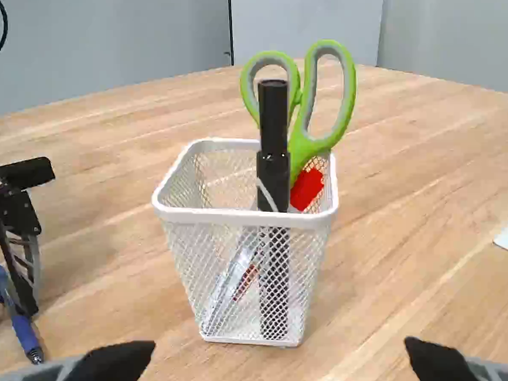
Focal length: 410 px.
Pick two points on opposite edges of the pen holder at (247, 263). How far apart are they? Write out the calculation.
Physical size ≈ 13.6 cm
Opposite edges: (234, 342), (249, 139)
Size in pixels = √((249 - 234)² + (342 - 139)²) = 204 px
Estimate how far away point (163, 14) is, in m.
1.972
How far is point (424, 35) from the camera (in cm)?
260.9
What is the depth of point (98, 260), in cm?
34.8
